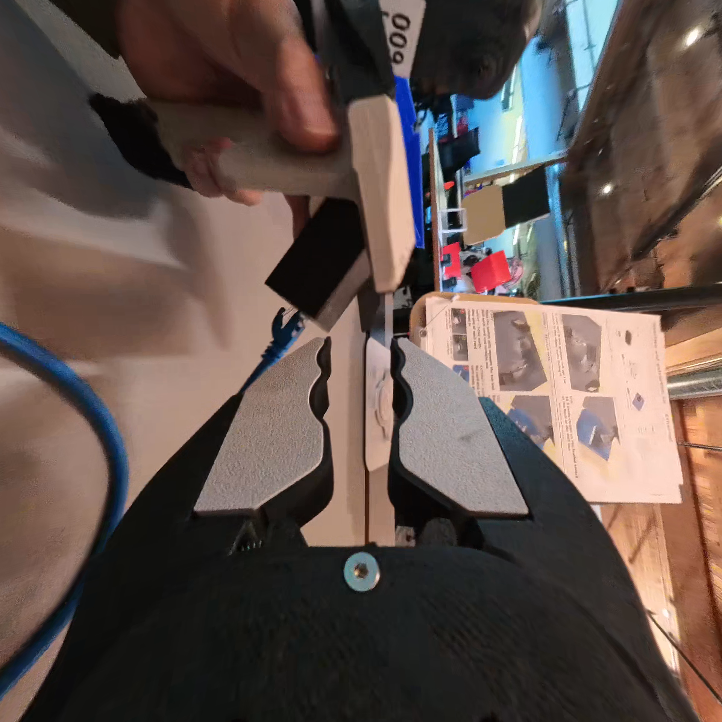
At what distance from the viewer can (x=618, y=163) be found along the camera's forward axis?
496.1 cm

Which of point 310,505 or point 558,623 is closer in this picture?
point 558,623

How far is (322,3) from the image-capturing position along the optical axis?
10.2 centimetres

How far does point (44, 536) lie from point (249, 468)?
133 mm

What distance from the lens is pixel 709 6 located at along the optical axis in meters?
3.26

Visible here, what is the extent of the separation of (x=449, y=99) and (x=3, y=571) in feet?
16.70

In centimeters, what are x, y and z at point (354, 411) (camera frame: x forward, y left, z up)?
(45.6, 1.0, -7.6)

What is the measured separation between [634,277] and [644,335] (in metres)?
5.53

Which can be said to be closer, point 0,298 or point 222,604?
point 222,604

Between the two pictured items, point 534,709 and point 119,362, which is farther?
point 119,362

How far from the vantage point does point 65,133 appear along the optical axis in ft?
0.47

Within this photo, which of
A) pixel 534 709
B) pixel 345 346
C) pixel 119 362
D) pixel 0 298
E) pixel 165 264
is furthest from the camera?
pixel 345 346

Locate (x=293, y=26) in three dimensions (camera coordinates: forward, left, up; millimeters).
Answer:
(99, 22, 109)

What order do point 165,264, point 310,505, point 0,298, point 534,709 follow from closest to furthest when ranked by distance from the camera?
point 534,709
point 310,505
point 0,298
point 165,264

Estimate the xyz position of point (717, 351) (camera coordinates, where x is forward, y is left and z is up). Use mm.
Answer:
(2776, -3265, 84)

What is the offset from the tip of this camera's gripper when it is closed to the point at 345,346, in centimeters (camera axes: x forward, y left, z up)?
(29.3, 2.3, 1.3)

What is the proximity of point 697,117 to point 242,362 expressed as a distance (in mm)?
5962

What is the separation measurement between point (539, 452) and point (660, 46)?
21.899 feet

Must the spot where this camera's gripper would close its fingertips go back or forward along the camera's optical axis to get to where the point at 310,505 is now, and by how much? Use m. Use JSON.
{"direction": "back", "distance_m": 0.072}

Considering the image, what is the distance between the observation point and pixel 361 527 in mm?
459

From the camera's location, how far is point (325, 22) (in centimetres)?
10.2

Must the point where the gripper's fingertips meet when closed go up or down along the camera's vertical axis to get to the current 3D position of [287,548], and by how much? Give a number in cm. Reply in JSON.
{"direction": "down", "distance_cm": 4.1}

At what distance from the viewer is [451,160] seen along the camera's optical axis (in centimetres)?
384.4

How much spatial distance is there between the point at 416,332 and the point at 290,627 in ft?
1.36

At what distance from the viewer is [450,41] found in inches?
5.75

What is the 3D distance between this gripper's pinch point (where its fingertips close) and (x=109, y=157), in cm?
16.9

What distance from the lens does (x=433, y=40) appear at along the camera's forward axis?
0.15 m
